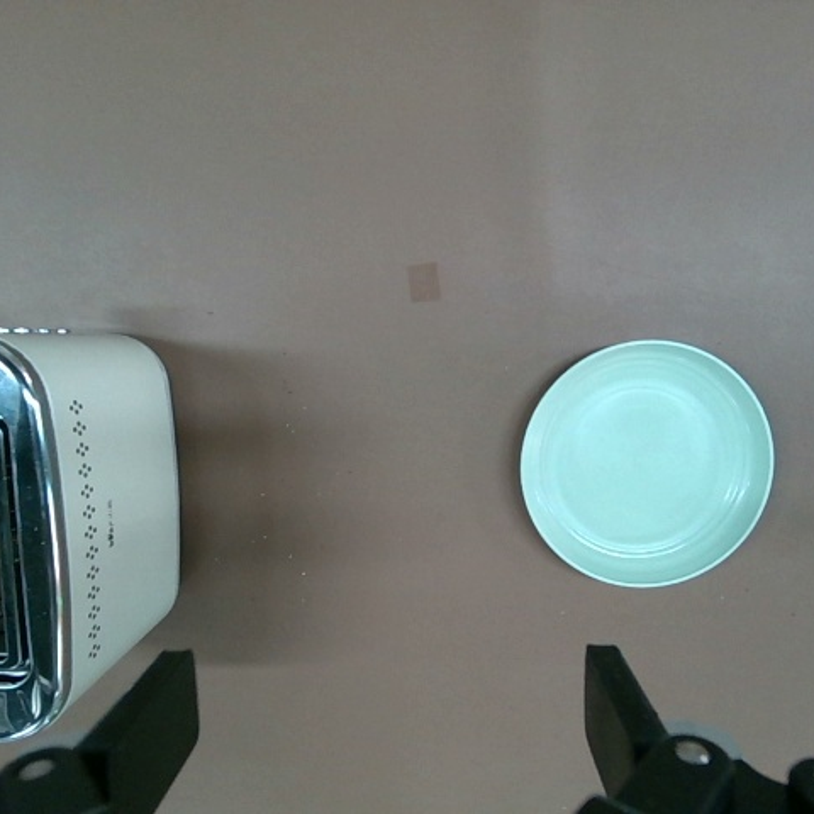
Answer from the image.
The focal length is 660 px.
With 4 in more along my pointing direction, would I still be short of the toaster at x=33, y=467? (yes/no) Yes
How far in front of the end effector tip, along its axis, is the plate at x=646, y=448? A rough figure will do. 37 cm
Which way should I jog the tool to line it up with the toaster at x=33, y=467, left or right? Left
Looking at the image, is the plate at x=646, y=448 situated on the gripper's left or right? Right
